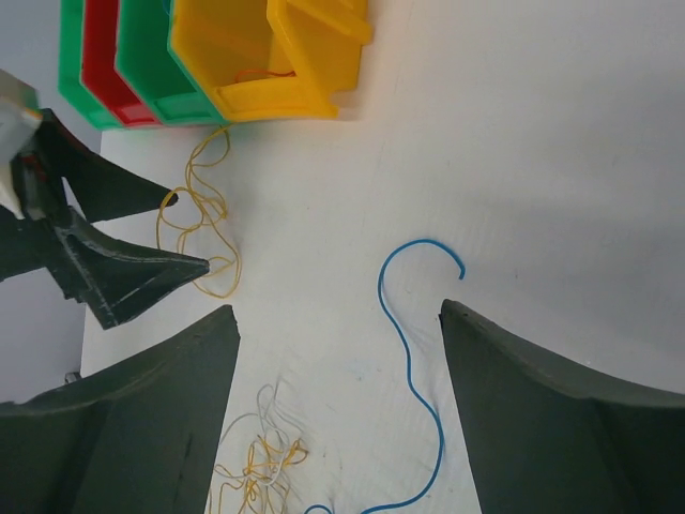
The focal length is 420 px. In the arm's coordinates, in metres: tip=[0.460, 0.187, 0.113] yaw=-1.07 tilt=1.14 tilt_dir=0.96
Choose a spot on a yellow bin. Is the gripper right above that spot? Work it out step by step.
Yellow bin: at (268, 59)
Going straight down, the gripper lands at: (473, 304)
Offset right in the image ≈ -0.159 m
Offset up in the image ≈ 0.190 m
Image right, in the arm's axes = (cos(yaw), sin(yaw)) = (cos(-1.07), sin(-1.07)) = (0.480, -0.877)
Image up, in the arm's axes = (-sin(yaw), cos(yaw)) = (0.877, 0.480)
Move = offset right * image right + offset up * image up = -0.159 * (0.480, -0.877) + 0.190 * (0.877, 0.480) = (0.090, 0.231) m
New position = tip + move = (0.460, 0.187) + (0.090, 0.231) = (0.550, 0.418) m
Length of the move = sqrt(0.090^2 + 0.231^2) = 0.248 m
Lined up (within 0.02 m)? 0.248 >= 0.02, so no
